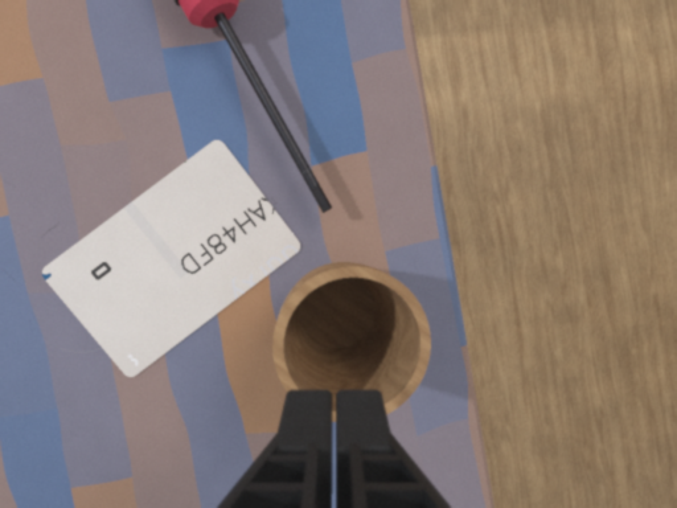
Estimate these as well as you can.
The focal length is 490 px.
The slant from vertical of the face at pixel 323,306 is 90 degrees.
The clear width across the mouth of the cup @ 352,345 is 39 mm.
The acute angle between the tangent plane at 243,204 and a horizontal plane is 0 degrees.
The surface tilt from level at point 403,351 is 88 degrees.
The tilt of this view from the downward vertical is 6 degrees.
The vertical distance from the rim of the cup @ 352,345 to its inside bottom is 57 mm.
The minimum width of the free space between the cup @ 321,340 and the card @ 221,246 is 10 mm.
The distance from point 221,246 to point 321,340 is 54 mm.
